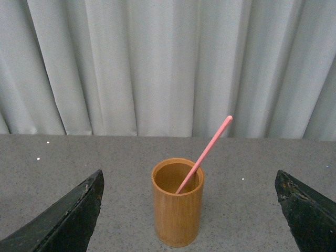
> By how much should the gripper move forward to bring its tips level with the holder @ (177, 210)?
13 cm.
